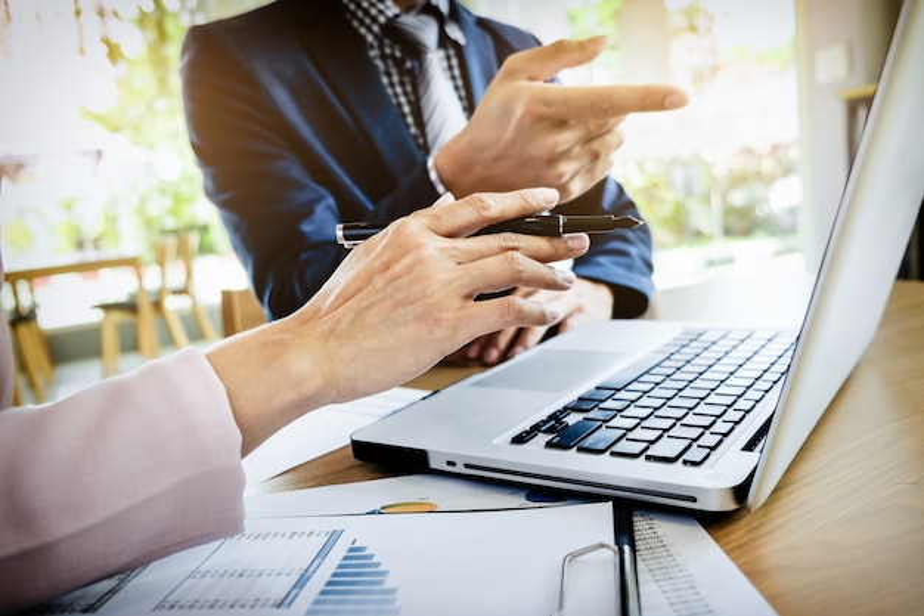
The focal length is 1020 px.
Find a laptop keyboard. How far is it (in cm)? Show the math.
Position in the image: (673, 398)
Edge pixels: (511, 442), (791, 353)
Apparent size = sqrt((791 - 511)**2 + (442 - 353)**2) = 294 px
Actual size ~ 14.0 cm
Distance = focal length * actual size / apparent size = 1020 * 14.0 / 294 = 48.6 cm
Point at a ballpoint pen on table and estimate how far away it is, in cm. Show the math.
Position in the image: (511, 226)
Edge pixels: (337, 232), (644, 223)
Apparent size = sqrt((644 - 337)**2 + (232 - 223)**2) = 307 px
Actual size ~ 14.8 cm
Distance = focal length * actual size / apparent size = 1020 * 14.8 / 307 = 49.2 cm
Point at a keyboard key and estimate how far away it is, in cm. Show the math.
Position in the image: (573, 435)
Edge pixels: (546, 446), (598, 421)
Apparent size = sqrt((598 - 546)**2 + (446 - 421)**2) = 58 px
Actual size ~ 2.5 cm
Distance = focal length * actual size / apparent size = 1020 * 2.5 / 58 = 44.0 cm
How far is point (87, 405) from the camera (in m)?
0.39
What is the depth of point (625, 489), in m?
0.41
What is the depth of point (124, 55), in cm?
62.9
